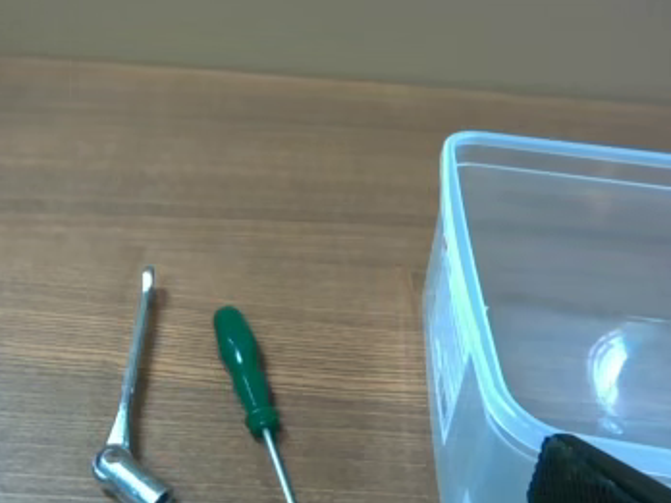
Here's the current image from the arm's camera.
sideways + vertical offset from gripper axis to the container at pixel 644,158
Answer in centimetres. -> 19.3 centimetres to the right; 2.3 centimetres down
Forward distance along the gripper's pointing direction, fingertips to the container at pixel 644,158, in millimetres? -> 214 millimetres
